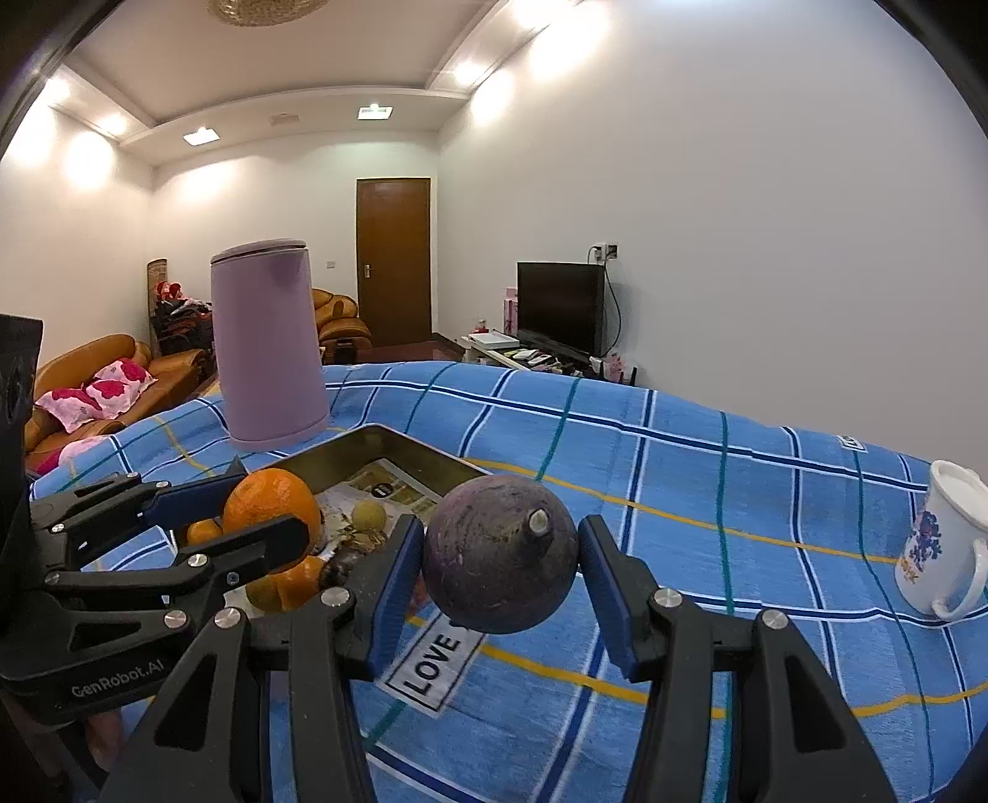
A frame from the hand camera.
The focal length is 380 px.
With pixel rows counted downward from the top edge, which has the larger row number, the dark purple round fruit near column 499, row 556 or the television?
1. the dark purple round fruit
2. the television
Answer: 1
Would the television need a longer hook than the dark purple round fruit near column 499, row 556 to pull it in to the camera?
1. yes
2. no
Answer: 1
